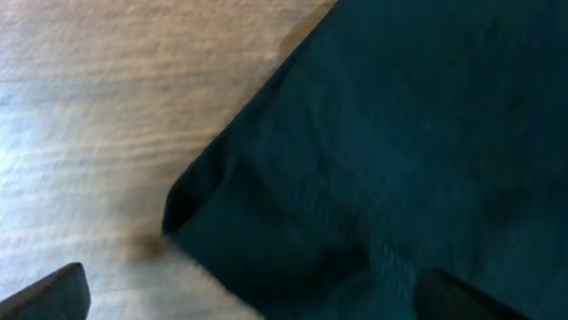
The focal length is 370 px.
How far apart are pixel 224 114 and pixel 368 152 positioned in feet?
0.15

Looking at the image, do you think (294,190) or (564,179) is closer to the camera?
(294,190)

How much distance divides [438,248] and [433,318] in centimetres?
4.1

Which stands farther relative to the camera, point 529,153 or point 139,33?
point 529,153

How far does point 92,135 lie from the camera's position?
10.5cm

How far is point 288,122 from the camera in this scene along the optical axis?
111mm

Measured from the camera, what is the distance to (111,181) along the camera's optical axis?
4.26 inches

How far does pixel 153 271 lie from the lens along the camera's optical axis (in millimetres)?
114

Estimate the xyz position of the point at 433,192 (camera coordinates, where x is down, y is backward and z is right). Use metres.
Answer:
(0.011, -0.125, 0.049)

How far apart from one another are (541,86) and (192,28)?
118 millimetres

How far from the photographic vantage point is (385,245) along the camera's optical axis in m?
0.12

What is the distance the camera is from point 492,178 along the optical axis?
129 mm

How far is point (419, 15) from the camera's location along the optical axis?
115 millimetres

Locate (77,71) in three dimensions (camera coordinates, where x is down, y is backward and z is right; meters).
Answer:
(-0.026, -0.103, -0.061)

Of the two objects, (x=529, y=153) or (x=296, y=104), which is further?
(x=529, y=153)

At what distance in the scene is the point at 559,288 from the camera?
5.39 inches

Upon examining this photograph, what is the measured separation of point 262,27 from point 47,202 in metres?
0.08

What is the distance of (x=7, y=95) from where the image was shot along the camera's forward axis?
9.9 cm

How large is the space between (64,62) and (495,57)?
0.14m

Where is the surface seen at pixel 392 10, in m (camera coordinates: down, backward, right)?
(-0.046, -0.113, 0.033)

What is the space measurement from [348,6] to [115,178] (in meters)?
0.09
